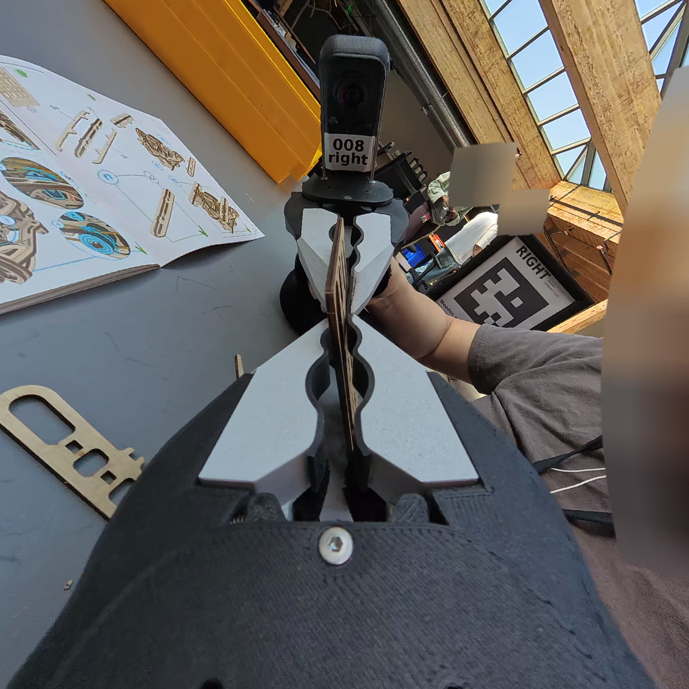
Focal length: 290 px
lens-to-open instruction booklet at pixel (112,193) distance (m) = 0.178
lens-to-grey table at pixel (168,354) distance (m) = 0.154
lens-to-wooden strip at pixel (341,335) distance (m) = 0.125
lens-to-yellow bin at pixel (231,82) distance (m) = 0.359
